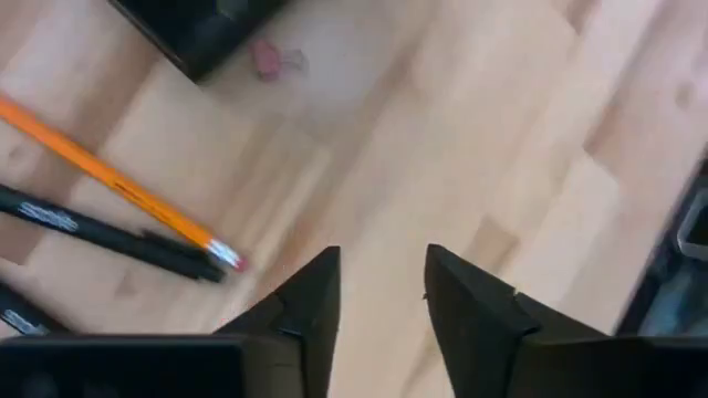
Which one is deeper in the image, point [433, 174] or point [87, 44]?
Answer: Point [433, 174].
how far is point [406, 27] from point [87, 44] in real life
(Unit: cm)
Answer: 14.8 cm.
Determine the distance from point [433, 174] to point [360, 342]. (Unit: cm)
Answer: 10.0 cm.
